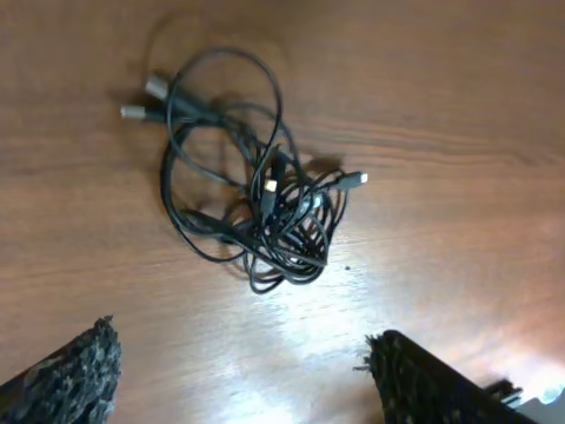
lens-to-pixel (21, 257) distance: 21.3 centimetres.
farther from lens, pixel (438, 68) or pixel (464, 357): Pixel (464, 357).
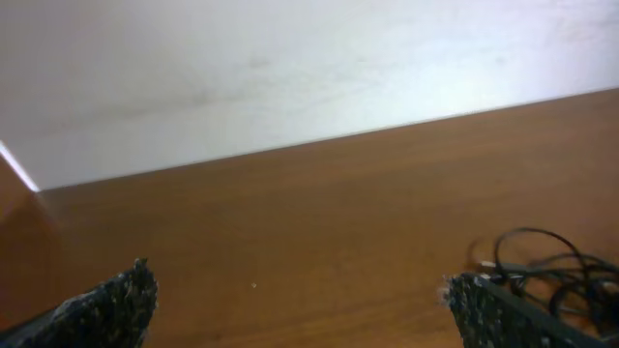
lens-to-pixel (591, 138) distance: 50.6 centimetres.
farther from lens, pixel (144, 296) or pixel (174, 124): Pixel (174, 124).
